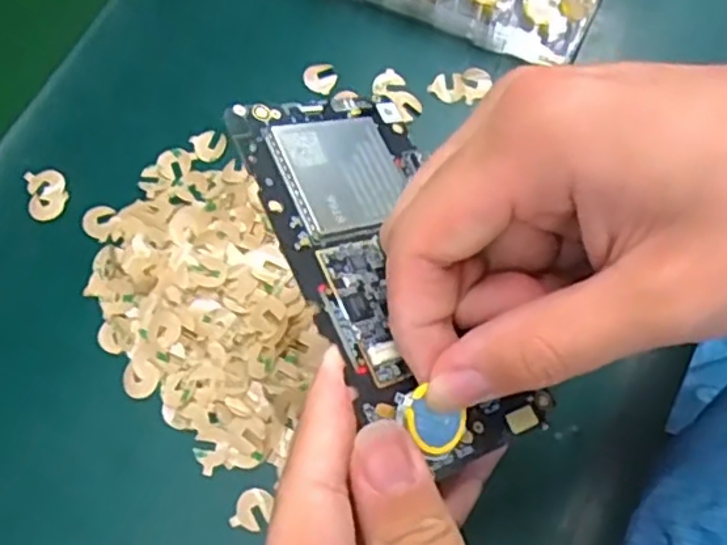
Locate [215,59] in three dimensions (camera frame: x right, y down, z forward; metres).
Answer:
(-0.080, -0.115, 0.405)

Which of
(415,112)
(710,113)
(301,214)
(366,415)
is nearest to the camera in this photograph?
(710,113)

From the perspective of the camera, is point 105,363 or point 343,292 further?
point 105,363

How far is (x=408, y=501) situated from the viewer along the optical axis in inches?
7.28

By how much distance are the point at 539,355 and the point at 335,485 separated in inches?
2.35

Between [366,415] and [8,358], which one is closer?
[366,415]

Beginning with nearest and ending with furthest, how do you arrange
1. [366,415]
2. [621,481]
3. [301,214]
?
[366,415] < [301,214] < [621,481]

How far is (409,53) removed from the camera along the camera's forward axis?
1.342ft

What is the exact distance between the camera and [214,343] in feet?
1.16

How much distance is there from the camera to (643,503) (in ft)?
1.06

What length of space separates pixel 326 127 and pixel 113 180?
0.605ft

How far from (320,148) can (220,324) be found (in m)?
0.14

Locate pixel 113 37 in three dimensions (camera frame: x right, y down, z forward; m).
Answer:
(-0.136, -0.128, 0.405)

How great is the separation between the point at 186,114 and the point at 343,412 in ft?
0.82

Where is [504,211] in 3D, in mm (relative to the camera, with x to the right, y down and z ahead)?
(34, -15, 179)

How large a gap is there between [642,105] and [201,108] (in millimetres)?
277

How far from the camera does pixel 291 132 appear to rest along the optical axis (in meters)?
0.23

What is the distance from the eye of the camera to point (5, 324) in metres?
0.36

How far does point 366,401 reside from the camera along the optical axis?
20.4 centimetres

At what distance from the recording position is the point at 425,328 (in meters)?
0.20

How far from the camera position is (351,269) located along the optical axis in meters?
0.22

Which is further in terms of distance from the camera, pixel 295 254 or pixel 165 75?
pixel 165 75

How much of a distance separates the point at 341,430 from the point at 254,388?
160 millimetres
